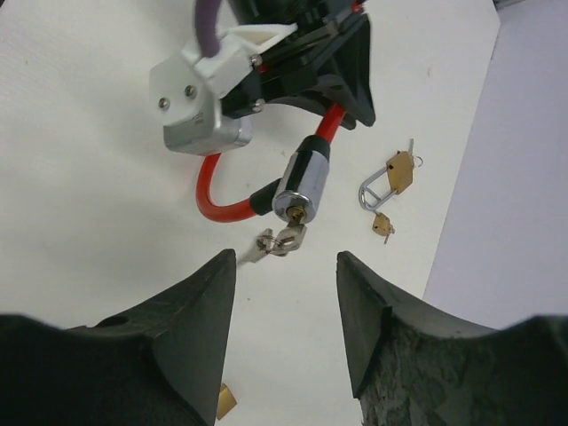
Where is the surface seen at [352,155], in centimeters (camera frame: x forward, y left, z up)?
(49.0, -9.2, 8.6)

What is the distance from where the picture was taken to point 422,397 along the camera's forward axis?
0.200 ft

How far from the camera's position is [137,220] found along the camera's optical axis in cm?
30.9

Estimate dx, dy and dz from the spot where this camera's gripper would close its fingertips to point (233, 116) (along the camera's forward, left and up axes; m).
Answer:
(0.003, 0.023, 0.063)

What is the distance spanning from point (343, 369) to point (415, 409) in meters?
0.508

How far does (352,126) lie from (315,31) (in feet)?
0.413

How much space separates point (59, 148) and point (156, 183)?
3.11 inches

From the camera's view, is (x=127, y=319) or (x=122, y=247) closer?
(x=127, y=319)

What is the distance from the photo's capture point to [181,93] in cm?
15.6

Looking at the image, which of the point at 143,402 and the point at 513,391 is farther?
the point at 143,402

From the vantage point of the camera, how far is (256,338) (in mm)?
411

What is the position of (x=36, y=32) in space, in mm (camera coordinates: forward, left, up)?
(250, 182, 134)

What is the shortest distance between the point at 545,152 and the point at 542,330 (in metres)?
0.734

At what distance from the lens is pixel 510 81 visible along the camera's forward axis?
0.706 metres

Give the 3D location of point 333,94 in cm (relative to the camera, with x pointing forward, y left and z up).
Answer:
(22.8, -3.0, 8.1)

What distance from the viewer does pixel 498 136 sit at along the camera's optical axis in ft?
2.241

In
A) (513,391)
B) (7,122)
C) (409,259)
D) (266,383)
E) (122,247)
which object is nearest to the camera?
(513,391)

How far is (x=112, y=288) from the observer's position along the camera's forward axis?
30.2 cm

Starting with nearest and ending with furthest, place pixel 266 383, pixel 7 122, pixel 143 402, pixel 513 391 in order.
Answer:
pixel 513 391 < pixel 143 402 < pixel 7 122 < pixel 266 383

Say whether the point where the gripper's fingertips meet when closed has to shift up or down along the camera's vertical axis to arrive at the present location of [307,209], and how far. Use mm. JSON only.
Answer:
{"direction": "up", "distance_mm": 22}

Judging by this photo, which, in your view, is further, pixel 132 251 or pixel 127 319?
pixel 132 251

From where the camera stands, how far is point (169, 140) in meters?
0.168

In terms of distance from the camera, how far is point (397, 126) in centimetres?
55.2

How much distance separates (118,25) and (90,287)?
0.718 ft

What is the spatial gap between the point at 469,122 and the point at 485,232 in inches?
9.56

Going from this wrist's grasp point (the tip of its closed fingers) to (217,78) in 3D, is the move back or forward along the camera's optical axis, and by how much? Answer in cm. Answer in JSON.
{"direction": "back", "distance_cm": 2.8}

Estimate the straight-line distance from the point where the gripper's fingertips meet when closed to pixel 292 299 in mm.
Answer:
307
